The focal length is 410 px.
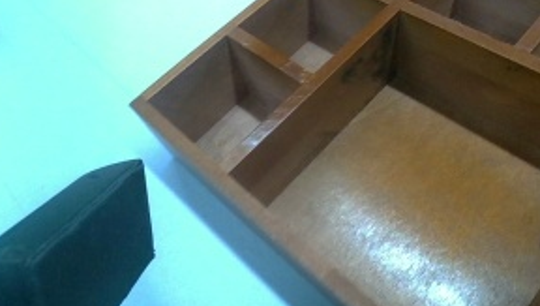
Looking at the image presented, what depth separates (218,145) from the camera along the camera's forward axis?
0.786 ft

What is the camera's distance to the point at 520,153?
0.632ft

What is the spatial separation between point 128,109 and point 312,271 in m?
0.18

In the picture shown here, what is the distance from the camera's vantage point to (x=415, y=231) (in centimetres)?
18.7

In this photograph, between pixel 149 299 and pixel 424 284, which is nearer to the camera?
pixel 424 284

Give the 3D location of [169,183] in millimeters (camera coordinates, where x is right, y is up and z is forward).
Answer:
(-56, -17, 239)

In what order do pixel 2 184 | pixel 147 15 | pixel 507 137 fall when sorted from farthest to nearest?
pixel 147 15 → pixel 2 184 → pixel 507 137

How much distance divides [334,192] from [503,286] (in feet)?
0.28

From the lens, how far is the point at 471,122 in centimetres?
20.7

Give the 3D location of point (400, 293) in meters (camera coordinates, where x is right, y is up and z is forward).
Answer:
(0.058, -0.062, 0.175)

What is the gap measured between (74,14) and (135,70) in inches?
3.87

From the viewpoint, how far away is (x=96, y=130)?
0.894ft

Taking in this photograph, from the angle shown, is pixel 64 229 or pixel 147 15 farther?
pixel 147 15

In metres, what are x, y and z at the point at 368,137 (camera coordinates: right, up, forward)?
(0.054, 0.008, 0.219)

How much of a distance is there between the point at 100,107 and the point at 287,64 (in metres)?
0.15

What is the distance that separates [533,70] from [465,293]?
10.0cm

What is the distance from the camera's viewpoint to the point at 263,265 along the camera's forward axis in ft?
0.66

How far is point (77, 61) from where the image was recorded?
31.2 centimetres

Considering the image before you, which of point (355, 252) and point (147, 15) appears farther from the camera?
point (147, 15)

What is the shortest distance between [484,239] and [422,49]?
98mm

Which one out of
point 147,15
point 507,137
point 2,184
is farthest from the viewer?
point 147,15

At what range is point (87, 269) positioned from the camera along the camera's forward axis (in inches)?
2.80

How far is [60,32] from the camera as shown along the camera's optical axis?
0.33 m
